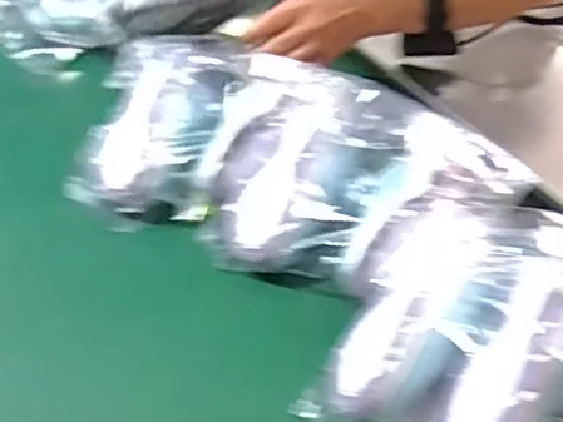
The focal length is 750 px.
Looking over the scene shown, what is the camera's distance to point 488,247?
1.698 feet

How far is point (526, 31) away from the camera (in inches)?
40.51

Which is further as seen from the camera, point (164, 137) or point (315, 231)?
point (164, 137)

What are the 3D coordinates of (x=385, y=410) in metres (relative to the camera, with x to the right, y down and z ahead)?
(0.065, 0.126, 0.459)

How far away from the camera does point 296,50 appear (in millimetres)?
793

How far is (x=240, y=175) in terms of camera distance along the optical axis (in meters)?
0.65

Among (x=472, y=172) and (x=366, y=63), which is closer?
(x=472, y=172)

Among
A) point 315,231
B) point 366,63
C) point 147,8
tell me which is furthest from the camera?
point 366,63

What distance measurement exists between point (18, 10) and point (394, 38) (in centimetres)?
45.8

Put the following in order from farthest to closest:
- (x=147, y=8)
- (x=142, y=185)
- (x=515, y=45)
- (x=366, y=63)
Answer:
(x=515, y=45), (x=366, y=63), (x=147, y=8), (x=142, y=185)

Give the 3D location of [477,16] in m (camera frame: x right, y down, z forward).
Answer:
(0.218, -0.216, 0.831)

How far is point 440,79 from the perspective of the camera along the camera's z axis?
0.88m

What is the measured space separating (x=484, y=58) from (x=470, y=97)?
56 mm

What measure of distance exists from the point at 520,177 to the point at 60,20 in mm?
573

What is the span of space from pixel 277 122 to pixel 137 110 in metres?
0.13

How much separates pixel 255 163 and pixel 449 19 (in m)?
0.32

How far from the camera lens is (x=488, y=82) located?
3.454 ft

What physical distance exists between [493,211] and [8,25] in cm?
68.3

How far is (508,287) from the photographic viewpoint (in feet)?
1.62

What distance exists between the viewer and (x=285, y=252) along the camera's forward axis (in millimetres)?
596

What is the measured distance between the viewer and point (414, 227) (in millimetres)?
552

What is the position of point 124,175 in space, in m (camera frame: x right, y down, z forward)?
(-0.134, -0.029, 0.665)
